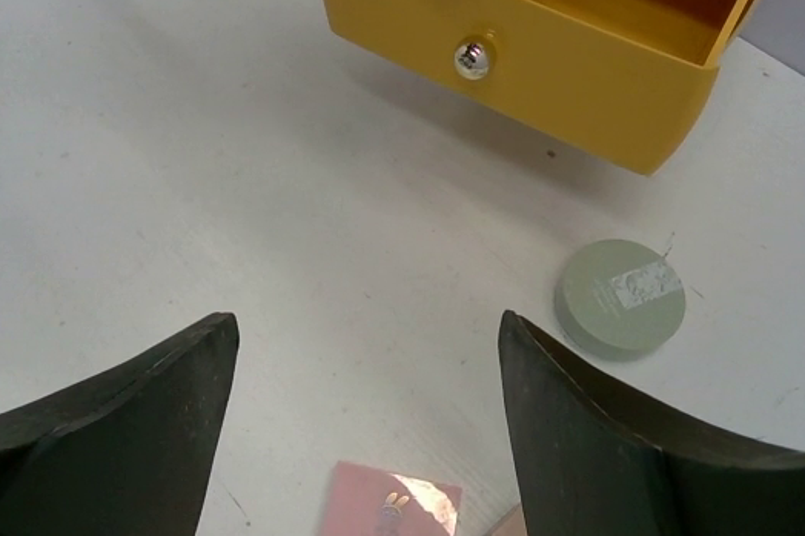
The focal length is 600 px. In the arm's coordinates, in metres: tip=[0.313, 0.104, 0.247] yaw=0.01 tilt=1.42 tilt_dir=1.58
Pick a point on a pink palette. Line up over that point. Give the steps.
Pink palette: at (387, 522)
Spot straight below the gripper: (378, 492)
Offset right in the image: about 0.006 m
Offset up in the image: about -0.017 m
Image right, in the arm's axes = (cos(yaw), sin(yaw)) = (cos(0.01), sin(0.01)) = (1.000, 0.010)
Image up, in the arm's axes = (-sin(yaw), cos(yaw)) = (-0.010, 1.000)
Move = offset right * image right + offset up * image up = 0.006 * (1.000, 0.010) + (-0.017) * (-0.010, 1.000) = (0.006, -0.017) m
Goal = tip + move = (0.313, 0.104) + (0.006, -0.017) = (0.319, 0.087) m
Length of the move = sqrt(0.006^2 + (-0.017)^2) = 0.018 m
Lined up already (within 0.02 m)? 0.018 < 0.02, so yes
